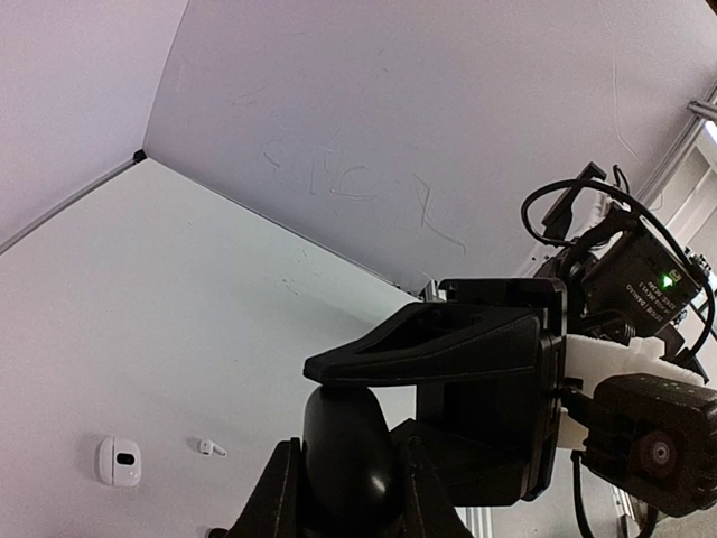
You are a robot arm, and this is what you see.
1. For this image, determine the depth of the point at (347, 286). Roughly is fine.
76 centimeters
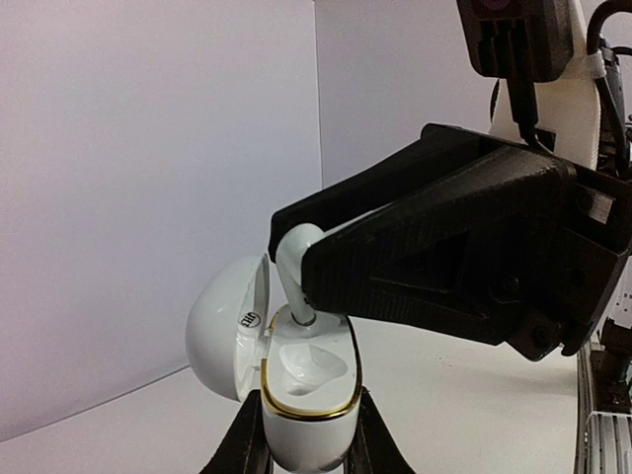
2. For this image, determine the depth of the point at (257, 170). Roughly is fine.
78 centimeters
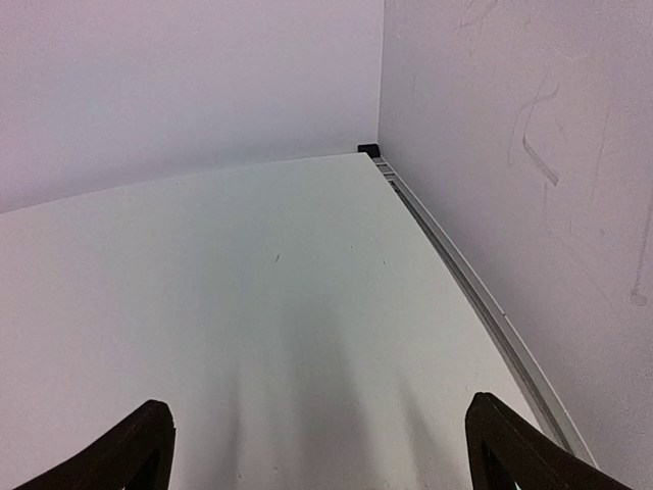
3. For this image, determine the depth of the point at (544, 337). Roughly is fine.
21 centimeters
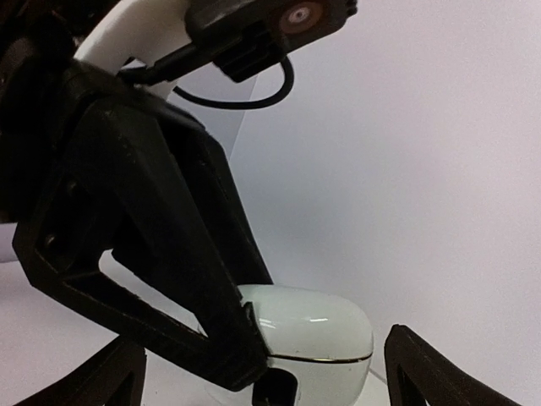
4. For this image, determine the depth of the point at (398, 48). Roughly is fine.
42 centimeters
